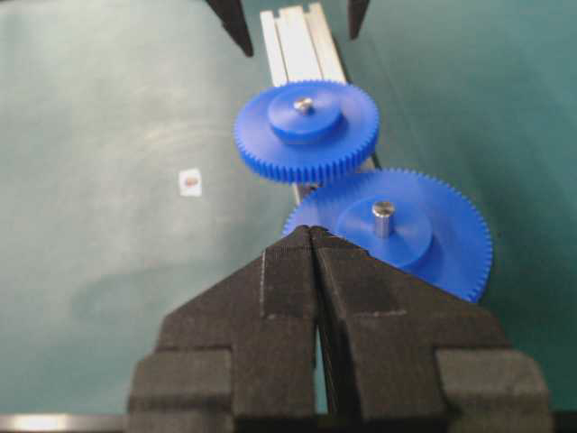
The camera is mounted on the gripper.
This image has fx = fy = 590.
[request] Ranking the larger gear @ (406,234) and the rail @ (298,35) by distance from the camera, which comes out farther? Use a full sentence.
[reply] Between the larger gear @ (406,234) and the rail @ (298,35), the greater distance from the camera belongs to the rail.
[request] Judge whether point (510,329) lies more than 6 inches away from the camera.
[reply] Yes.
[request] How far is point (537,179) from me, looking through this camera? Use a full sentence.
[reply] The camera sees point (537,179) at a depth of 17.6 inches.
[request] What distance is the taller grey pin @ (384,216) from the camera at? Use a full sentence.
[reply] Measured from the camera, the taller grey pin @ (384,216) is 13.1 inches away.
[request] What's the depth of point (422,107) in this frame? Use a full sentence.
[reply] The distance between the lens and point (422,107) is 20.4 inches.
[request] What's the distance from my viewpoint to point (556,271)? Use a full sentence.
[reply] Point (556,271) lies at roughly 15.5 inches from the camera.
